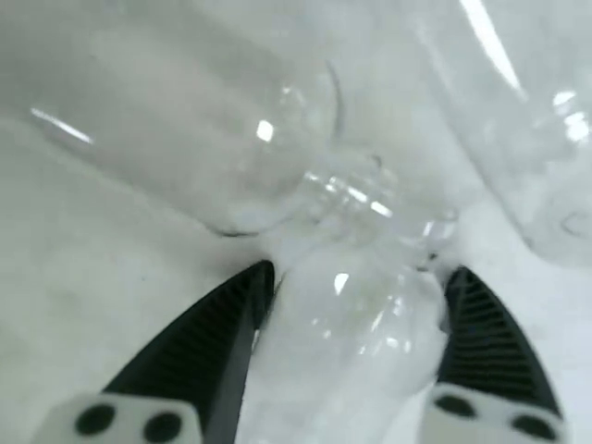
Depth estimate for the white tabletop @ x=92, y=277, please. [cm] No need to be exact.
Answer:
The camera is 12 cm from the white tabletop @ x=92, y=277.
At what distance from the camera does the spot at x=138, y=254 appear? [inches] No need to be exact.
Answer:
Approximately 5 in.
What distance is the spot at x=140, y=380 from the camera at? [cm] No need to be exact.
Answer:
It's 10 cm away.
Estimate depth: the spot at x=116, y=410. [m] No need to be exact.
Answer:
About 0.09 m.
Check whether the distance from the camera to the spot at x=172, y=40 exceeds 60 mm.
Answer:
Yes
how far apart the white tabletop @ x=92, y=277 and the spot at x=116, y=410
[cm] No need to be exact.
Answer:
Looks like 5 cm.
